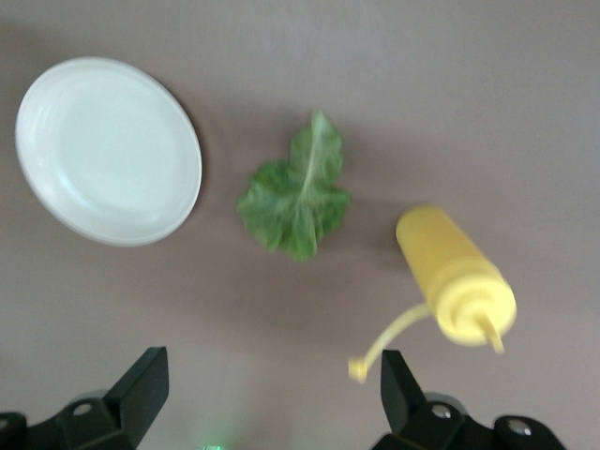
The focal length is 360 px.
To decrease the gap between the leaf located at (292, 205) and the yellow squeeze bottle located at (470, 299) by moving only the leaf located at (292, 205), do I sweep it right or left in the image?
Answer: right
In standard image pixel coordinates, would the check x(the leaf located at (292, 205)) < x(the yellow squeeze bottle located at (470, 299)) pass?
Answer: yes
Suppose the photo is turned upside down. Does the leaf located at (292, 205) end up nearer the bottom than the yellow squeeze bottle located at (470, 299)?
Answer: yes
